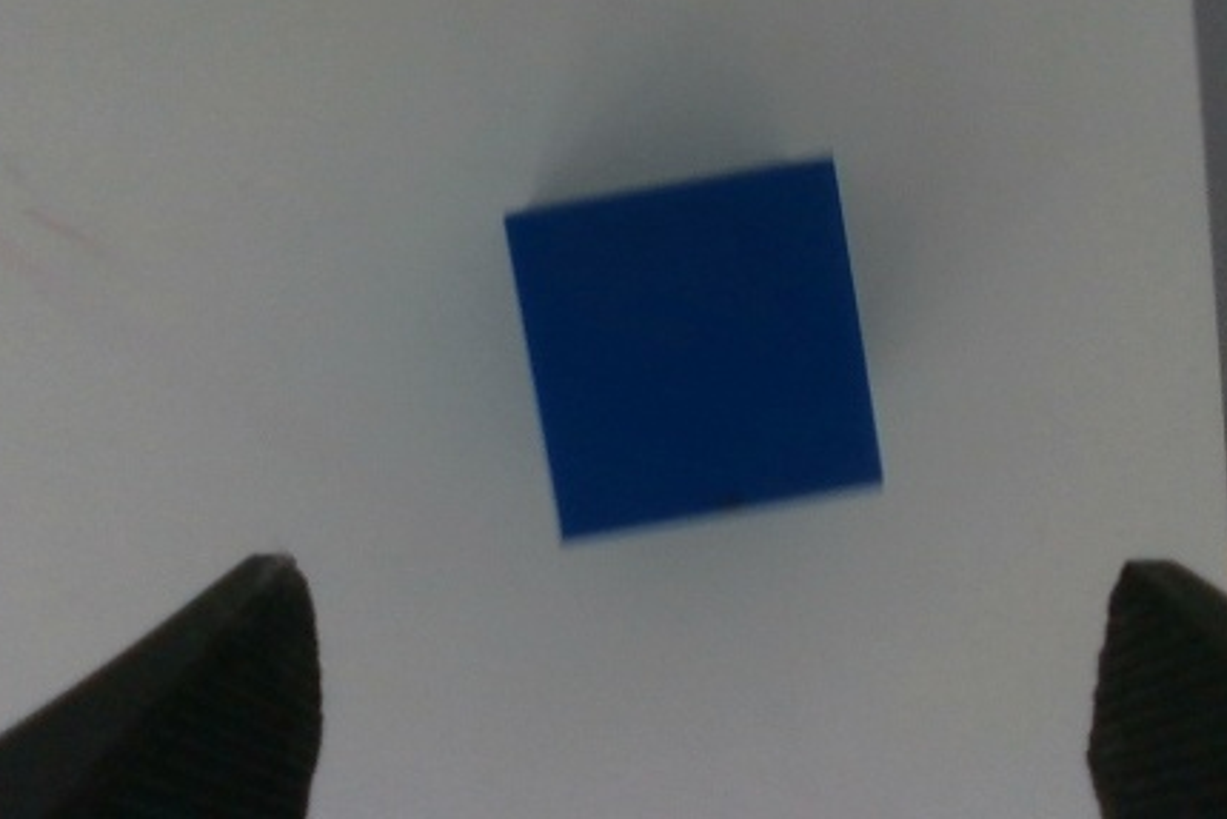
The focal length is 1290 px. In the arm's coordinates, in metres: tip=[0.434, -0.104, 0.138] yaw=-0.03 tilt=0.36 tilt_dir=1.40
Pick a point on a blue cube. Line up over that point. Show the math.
Blue cube: at (694, 343)
Going straight down, the gripper lands at: (655, 528)
Offset right in the picture ≈ 0.005 m
Offset up in the picture ≈ 0.028 m
Picture right, in the arm's axes = (cos(yaw), sin(yaw)) = (cos(-0.03), sin(-0.03)) = (1.000, -0.030)
Picture up, in the arm's axes = (-sin(yaw), cos(yaw)) = (0.030, 1.000)
Move = offset right * picture right + offset up * picture up = 0.005 * (1.000, -0.030) + 0.028 * (0.030, 1.000) = (0.006, 0.028) m
New position = tip + move = (0.434, -0.104) + (0.006, 0.028) = (0.440, -0.076) m
Length of the move = sqrt(0.006^2 + 0.028^2) = 0.029 m
Lined up to begin with (within 0.02 m)? 0.029 >= 0.02, so no
